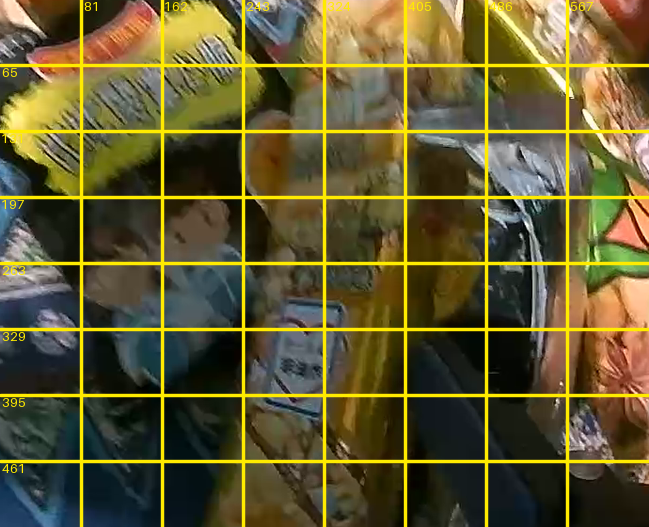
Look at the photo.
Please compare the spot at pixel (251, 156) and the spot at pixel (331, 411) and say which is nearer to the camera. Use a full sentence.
Between the spot at pixel (251, 156) and the spot at pixel (331, 411), the one that comes first in depth is the spot at pixel (331, 411).

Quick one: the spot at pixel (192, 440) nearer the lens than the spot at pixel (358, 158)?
no

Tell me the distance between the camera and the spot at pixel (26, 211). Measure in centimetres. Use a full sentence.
Along the camera's viewing axis, the spot at pixel (26, 211) is 13.5 centimeters out.

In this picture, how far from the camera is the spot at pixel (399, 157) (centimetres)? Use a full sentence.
Looking through the camera, the spot at pixel (399, 157) is about 11.4 centimeters away.

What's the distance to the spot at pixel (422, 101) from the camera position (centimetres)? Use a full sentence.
From the lens, the spot at pixel (422, 101) is about 11.9 centimeters away.

